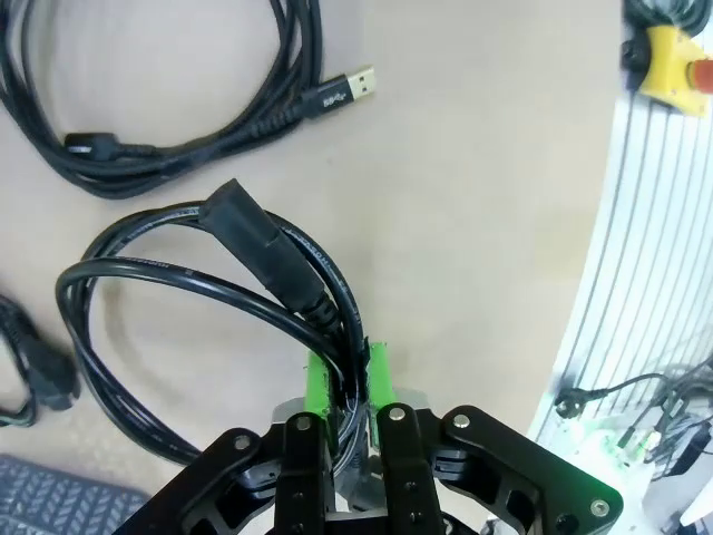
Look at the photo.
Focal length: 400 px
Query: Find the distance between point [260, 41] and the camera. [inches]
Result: ~6.4 inches
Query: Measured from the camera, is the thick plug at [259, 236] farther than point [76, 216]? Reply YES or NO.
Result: NO
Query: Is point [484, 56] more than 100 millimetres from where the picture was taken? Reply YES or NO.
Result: YES
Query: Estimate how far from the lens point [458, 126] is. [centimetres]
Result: ~18.6 centimetres
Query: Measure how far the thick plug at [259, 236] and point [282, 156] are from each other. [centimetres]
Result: ~8.5 centimetres
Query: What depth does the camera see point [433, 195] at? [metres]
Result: ~0.199 metres
